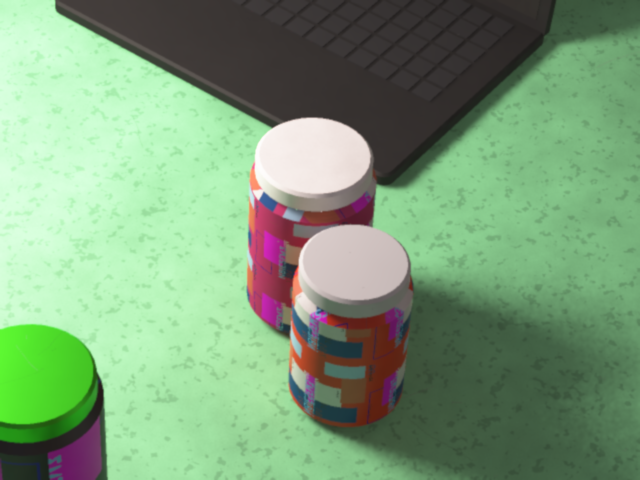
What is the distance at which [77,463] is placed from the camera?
3.727 ft

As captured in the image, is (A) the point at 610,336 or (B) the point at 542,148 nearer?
(A) the point at 610,336

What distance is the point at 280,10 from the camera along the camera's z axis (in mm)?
1554

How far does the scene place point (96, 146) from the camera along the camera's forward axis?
1.459 meters

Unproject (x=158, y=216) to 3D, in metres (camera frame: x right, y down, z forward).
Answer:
(-0.109, -0.016, 1.412)

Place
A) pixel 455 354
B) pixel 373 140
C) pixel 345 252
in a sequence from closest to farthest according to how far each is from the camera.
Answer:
pixel 345 252 → pixel 455 354 → pixel 373 140

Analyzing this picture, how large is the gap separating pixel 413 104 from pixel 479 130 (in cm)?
5.1

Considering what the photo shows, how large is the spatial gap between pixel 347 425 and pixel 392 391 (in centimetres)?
3.5

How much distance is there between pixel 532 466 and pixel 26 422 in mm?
333

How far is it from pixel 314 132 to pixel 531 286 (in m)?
0.196

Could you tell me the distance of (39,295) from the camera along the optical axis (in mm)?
1356

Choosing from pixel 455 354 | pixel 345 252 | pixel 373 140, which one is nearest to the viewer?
pixel 345 252

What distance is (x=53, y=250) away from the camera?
1385 millimetres

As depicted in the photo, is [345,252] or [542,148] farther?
[542,148]

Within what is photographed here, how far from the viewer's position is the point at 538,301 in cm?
137.2

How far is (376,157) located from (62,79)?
240mm

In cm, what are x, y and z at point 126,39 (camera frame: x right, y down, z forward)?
(-14.1, -14.6, 152.6)

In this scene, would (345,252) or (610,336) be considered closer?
(345,252)

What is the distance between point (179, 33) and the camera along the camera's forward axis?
1.532 meters

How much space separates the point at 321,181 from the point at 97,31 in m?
0.347

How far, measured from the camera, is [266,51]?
1521mm

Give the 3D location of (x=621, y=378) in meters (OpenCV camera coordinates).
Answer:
(0.191, 0.088, 1.327)

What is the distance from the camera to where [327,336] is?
1227 mm
